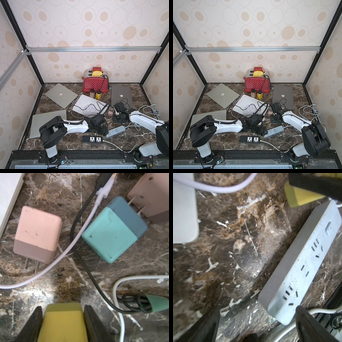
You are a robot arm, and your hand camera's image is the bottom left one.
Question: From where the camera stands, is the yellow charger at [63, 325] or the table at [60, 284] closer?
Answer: The yellow charger

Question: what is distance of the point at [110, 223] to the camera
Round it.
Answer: Approx. 0.09 m

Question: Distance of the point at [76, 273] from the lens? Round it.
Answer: Approx. 0.12 m

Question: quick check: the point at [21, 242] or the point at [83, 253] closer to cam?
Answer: The point at [21, 242]

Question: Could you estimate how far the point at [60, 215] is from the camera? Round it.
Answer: Approx. 0.11 m

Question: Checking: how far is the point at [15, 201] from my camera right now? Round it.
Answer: Approx. 0.09 m

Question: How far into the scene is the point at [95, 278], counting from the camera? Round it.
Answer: Approx. 0.13 m

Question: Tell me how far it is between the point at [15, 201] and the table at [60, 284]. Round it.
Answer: Approx. 0.11 m

